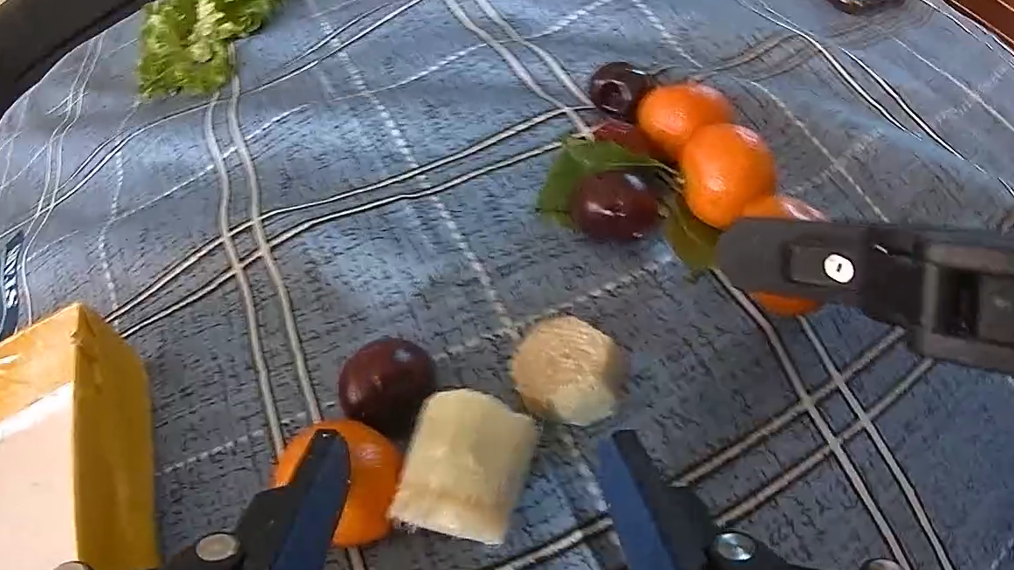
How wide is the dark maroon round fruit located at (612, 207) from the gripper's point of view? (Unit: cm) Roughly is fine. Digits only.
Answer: 3
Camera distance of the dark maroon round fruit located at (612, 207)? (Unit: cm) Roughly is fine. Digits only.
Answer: 17
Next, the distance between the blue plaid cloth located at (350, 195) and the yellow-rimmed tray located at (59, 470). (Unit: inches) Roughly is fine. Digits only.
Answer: 7
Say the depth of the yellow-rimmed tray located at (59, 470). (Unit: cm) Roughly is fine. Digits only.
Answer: 16
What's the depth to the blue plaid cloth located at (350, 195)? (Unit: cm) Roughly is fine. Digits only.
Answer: 21
